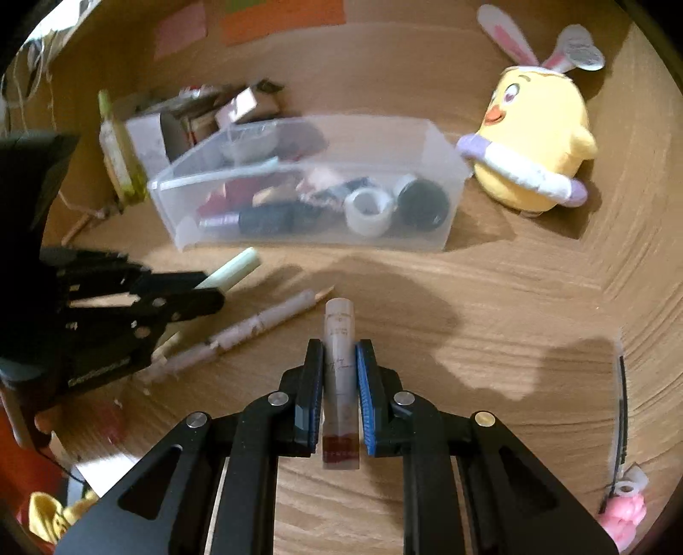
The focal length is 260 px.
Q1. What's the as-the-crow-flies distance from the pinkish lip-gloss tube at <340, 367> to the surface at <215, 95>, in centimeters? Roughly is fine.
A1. 41cm

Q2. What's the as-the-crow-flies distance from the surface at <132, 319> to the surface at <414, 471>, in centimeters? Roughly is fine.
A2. 13cm

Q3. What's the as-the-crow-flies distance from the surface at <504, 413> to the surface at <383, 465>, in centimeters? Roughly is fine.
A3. 7cm

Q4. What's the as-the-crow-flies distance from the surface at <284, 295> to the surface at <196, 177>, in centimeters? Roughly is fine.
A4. 12cm

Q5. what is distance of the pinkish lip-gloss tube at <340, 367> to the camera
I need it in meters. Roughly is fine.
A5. 0.11m

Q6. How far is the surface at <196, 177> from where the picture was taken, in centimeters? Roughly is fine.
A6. 17cm

